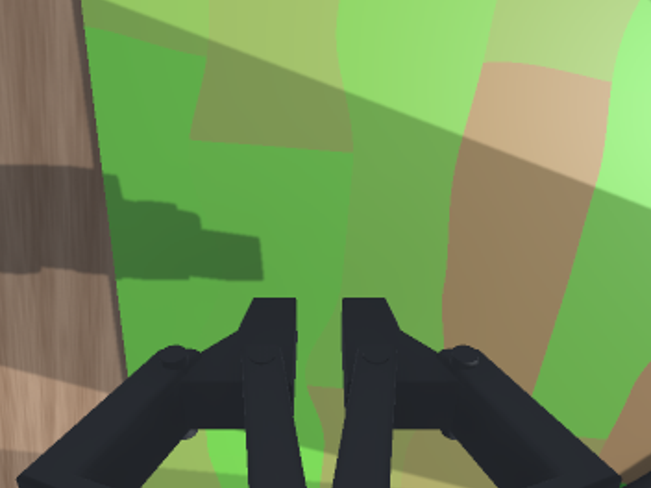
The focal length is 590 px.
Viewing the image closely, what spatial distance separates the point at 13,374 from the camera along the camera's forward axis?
155 millimetres

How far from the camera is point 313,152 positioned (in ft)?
0.41

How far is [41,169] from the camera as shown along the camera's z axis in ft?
0.42

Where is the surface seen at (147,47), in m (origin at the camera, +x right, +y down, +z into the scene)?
(-0.034, -0.038, 0.114)

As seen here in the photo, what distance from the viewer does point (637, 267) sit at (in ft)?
0.45

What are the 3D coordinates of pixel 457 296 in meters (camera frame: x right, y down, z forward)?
(0.032, 0.013, 0.141)

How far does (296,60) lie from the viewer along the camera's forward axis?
0.12 m

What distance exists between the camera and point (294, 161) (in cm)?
12.5

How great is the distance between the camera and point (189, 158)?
0.12 meters

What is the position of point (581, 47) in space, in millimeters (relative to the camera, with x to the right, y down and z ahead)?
(49, -38, 114)

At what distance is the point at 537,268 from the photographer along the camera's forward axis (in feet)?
0.45

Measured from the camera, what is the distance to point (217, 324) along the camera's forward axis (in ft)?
0.48
